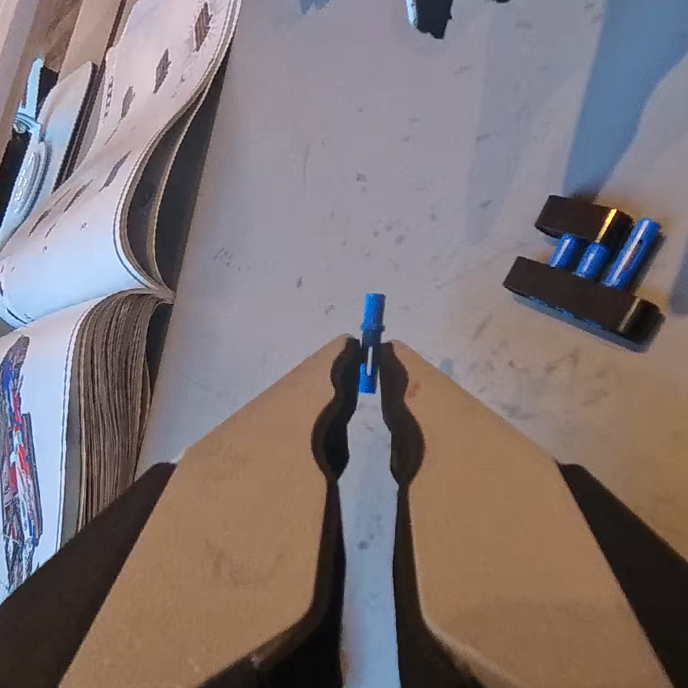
- what depth is the black-and-blue lego assembly @ 589,263 at
- 140mm
- Guess how far the open instruction book @ 75,434 is from the lens.
- 279mm
- The point at 363,182 is how far from the camera?
- 227mm
- Distance from the black-and-blue lego assembly @ 589,263 to the open instruction book @ 75,434?
- 227mm
